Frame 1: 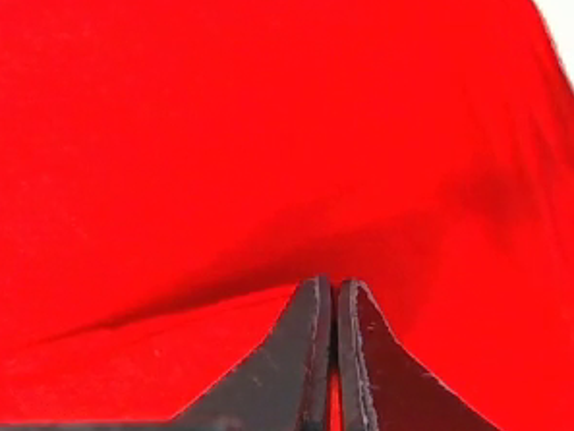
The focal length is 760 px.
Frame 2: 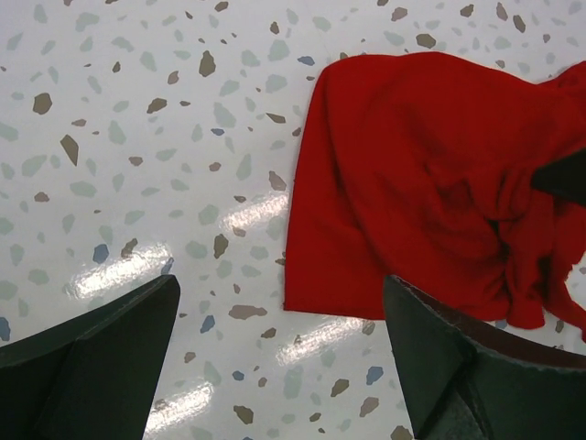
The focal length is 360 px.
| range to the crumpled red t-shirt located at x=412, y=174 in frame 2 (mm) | 303 |
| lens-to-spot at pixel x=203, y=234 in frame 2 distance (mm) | 301 |
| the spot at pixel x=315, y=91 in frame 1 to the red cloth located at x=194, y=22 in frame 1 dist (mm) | 33 |
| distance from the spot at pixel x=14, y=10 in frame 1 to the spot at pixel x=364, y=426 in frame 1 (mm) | 141 |
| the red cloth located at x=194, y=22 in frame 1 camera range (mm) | 178 |
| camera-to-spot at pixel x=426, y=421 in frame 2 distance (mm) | 99 |
